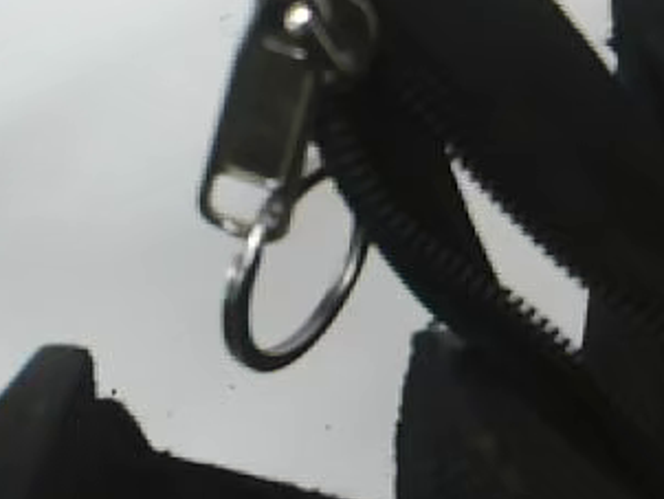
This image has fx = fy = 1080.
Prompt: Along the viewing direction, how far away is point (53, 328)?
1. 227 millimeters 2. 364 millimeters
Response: 2

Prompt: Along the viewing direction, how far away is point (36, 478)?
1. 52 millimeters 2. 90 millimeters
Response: 2

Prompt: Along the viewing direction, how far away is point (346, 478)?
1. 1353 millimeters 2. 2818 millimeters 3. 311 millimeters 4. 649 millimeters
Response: 3

